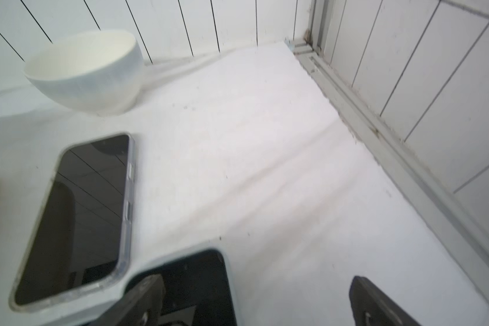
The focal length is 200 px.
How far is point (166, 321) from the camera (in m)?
0.124
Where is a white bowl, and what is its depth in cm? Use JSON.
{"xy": [97, 86], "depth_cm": 21.4}
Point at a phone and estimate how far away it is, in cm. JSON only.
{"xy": [78, 256], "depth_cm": 15.2}
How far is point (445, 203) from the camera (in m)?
0.178
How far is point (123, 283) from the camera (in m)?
0.140
